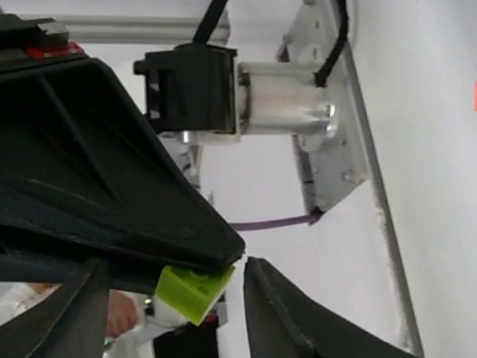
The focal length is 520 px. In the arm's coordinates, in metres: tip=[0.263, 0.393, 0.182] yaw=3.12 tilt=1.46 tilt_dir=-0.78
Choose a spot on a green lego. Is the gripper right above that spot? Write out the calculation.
Green lego: at (191, 293)
Where the gripper would land: (176, 265)
Gap right in the image ≈ 0.007 m
Gap up in the image ≈ -0.007 m
Image right, in the arm's axes = (cos(yaw), sin(yaw)) = (cos(3.12), sin(3.12)) = (-1.000, 0.022)
Image up, in the arm's axes = (-sin(yaw), cos(yaw)) = (-0.022, -1.000)
Move = gap right × image right + gap up × image up = 0.007 × (-1.000, 0.022) + (-0.007) × (-0.022, -1.000) = (-0.007, 0.007) m
Target = tip + move = (0.263, 0.393) + (-0.007, 0.007) = (0.256, 0.400) m
Length of the move = √((-0.007)² + 0.007²) = 0.010 m
Lined up (within 0.02 m)? 0.010 < 0.02, so yes
